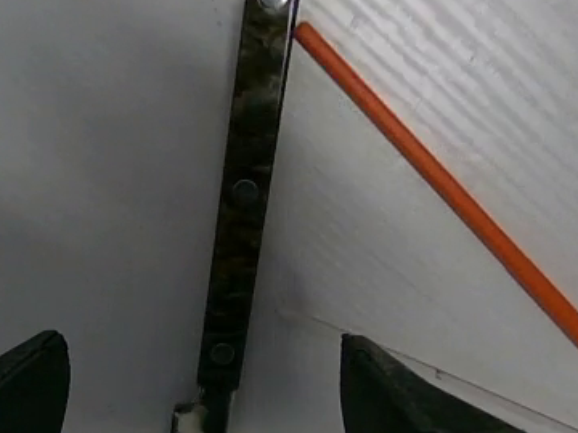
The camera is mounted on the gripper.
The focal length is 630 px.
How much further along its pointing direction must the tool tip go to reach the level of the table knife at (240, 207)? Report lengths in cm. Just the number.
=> 3
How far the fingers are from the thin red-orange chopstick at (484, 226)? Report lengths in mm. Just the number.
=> 82
